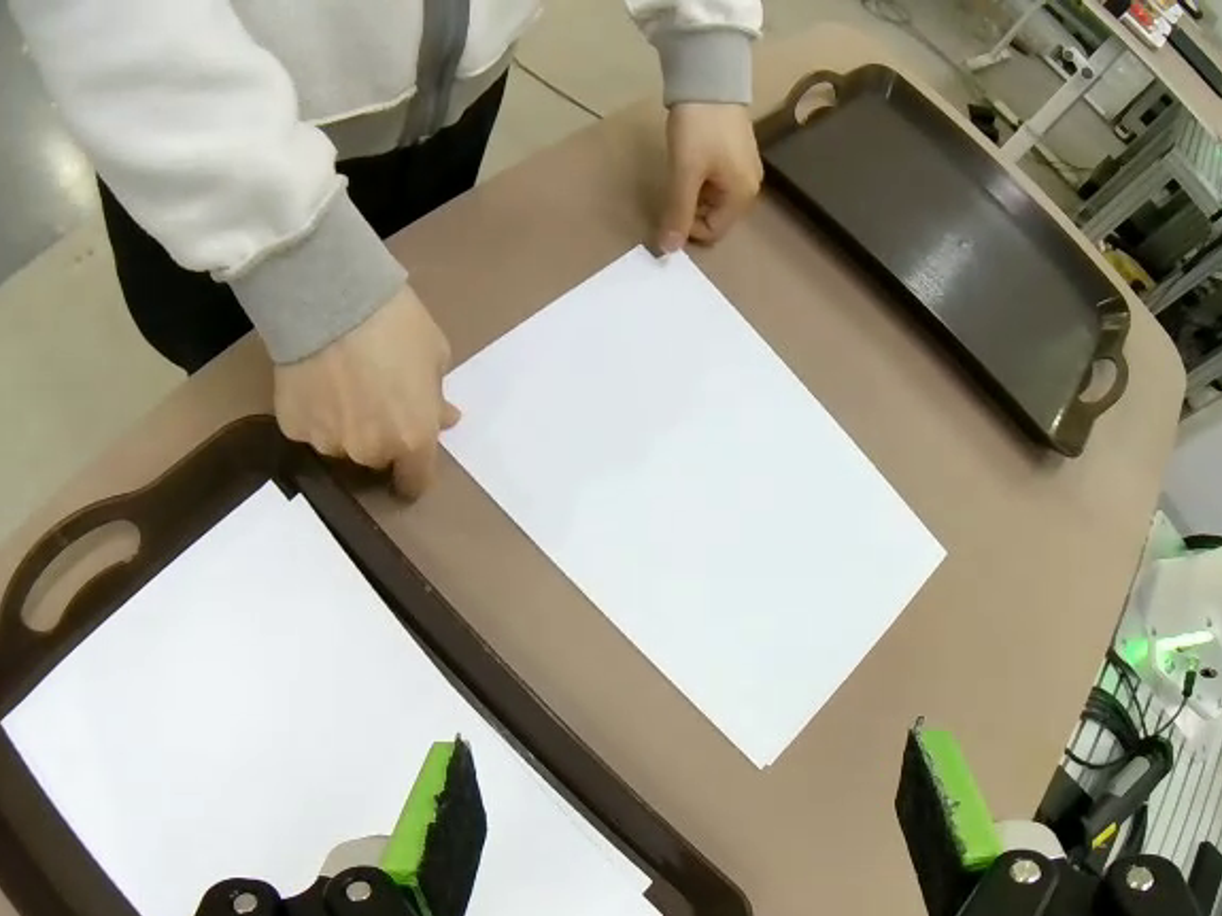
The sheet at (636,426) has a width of thirty centimetres.
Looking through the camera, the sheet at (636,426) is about forty-eight centimetres away.
